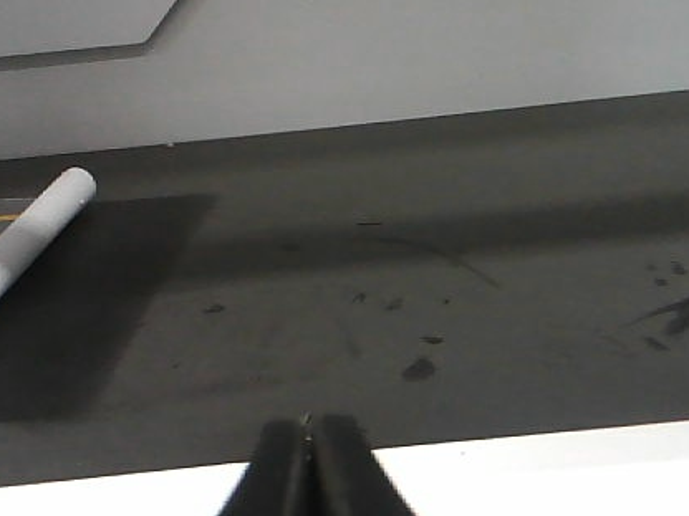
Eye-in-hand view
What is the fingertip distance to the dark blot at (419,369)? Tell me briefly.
The gap is 35.6 cm.
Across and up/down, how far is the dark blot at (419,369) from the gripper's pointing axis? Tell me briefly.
The gripper should go 7.1 cm right and 15.5 cm down.
